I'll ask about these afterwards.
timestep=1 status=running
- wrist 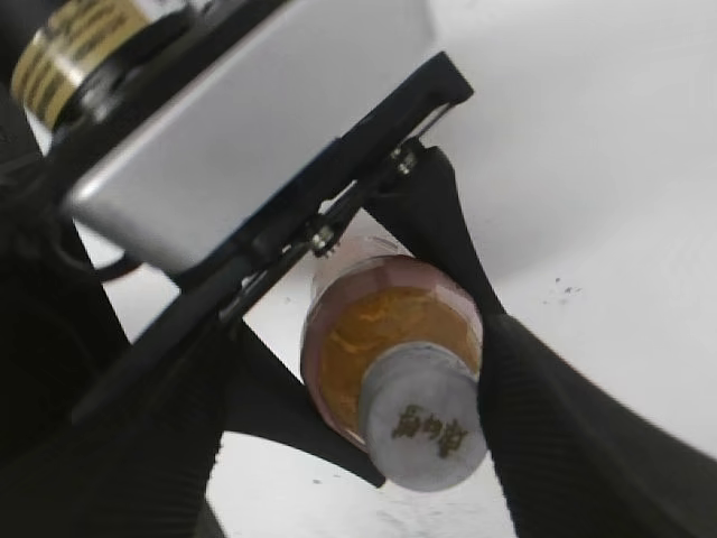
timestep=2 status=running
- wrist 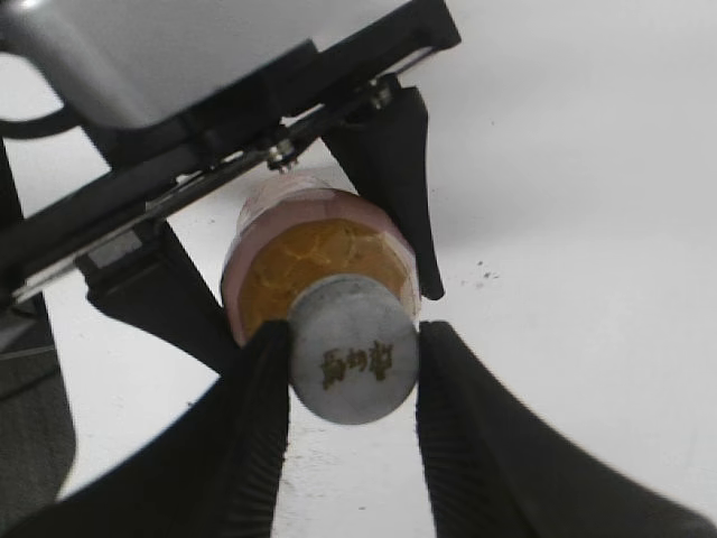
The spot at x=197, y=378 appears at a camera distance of 13.0 inches.
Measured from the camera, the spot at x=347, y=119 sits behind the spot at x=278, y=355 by 2.3 inches.
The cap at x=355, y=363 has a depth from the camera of 4.4 inches.
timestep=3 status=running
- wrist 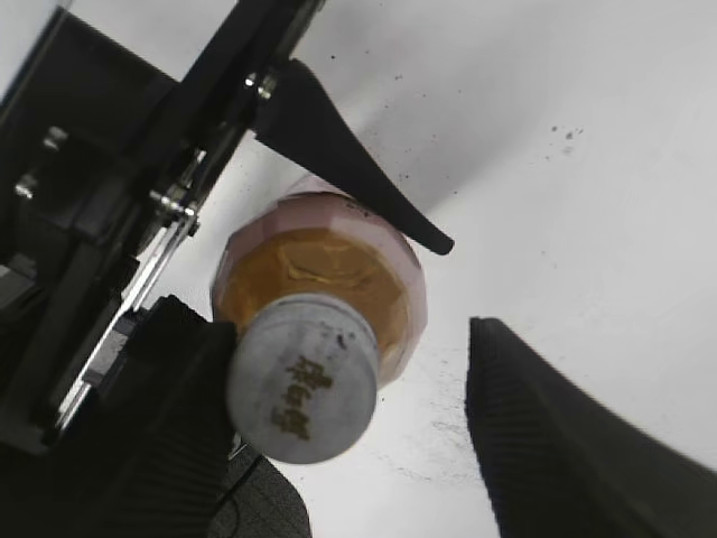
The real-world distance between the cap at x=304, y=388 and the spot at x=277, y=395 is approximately 0.2 inches.
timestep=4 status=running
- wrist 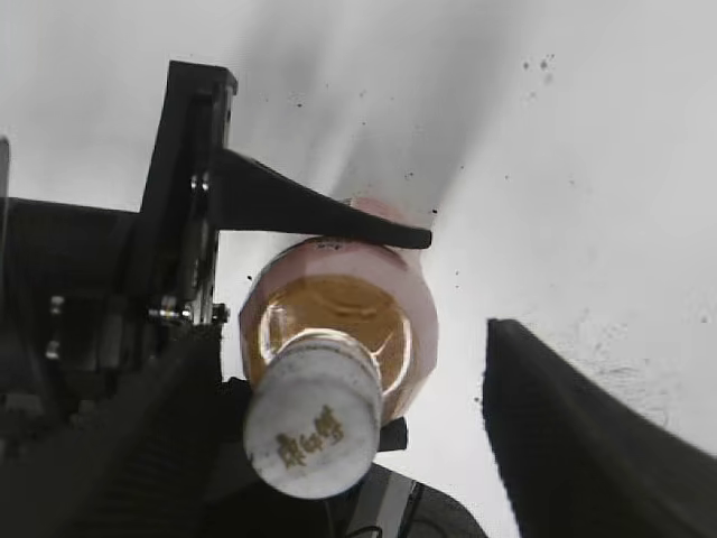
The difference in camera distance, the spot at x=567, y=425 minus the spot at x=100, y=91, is -9.9 inches.
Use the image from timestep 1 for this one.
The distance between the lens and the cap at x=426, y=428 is 4.7 inches.
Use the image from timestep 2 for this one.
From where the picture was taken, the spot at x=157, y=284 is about 5.8 inches away.
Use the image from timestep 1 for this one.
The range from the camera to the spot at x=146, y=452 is 3.1 inches.
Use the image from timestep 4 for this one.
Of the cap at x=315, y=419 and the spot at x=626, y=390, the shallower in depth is the cap at x=315, y=419.
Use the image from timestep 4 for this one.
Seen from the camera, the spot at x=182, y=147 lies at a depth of 6.8 inches.
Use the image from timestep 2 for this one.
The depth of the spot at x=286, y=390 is 4.3 inches.
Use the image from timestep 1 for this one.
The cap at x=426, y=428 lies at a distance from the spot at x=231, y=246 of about 2.4 inches.
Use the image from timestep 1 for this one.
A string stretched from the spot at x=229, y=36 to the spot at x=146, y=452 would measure 2.6 inches.
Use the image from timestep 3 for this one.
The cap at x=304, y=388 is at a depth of 4.1 inches.
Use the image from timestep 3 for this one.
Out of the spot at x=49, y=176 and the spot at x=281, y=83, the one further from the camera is the spot at x=281, y=83.
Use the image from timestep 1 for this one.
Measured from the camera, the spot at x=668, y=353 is 13.8 inches away.
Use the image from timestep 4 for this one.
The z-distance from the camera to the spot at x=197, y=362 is 4.0 inches.
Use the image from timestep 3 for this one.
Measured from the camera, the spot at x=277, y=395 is 4.1 inches away.
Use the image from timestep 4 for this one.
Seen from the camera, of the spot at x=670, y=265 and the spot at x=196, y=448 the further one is the spot at x=670, y=265.
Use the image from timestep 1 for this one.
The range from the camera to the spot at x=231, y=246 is 5.3 inches.
